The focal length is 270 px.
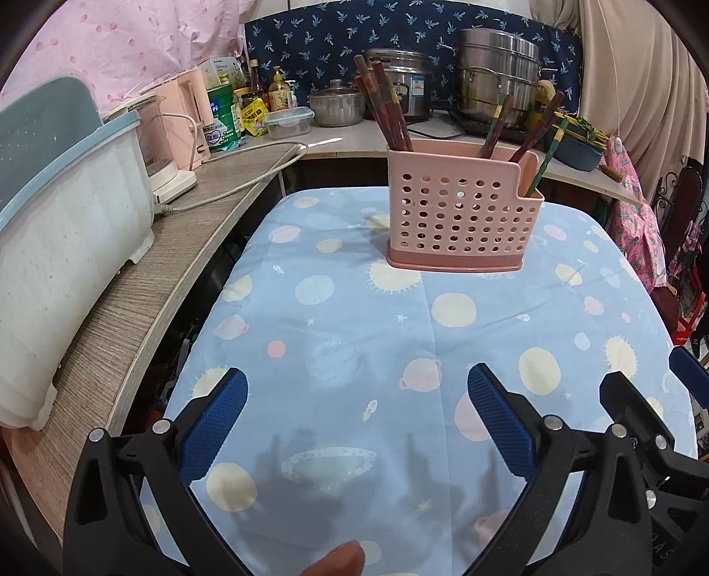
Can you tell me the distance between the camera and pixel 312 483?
0.558 ft

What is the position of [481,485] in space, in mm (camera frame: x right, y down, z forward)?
(99, 156, 155)

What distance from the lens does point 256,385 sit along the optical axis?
232 mm

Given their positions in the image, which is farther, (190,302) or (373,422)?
(190,302)

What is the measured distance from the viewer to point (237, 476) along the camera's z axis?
0.558ft

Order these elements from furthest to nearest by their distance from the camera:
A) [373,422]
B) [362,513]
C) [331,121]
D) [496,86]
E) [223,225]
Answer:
[331,121], [496,86], [223,225], [373,422], [362,513]

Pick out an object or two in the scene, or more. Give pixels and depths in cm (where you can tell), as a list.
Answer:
- white cable [246, 185]
- wooden counter [132, 283]: 25.0 cm
- pink kettle [192, 111]
- pink perforated utensil holder [461, 212]: 26.8 cm
- blue planet-print cloth [354, 336]: 26.6 cm

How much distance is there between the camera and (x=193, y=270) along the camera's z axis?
0.264m

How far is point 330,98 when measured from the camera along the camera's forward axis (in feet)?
2.180

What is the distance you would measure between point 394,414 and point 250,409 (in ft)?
0.419

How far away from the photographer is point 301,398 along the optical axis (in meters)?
0.223

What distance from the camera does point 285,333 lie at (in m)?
0.272

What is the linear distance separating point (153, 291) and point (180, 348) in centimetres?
25.2

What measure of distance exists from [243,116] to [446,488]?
1.061 metres

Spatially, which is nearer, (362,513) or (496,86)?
(362,513)

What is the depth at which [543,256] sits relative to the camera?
0.330 metres

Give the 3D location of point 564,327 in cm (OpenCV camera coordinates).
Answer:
(24.2, 4.6, 24.4)

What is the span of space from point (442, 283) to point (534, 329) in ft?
0.400
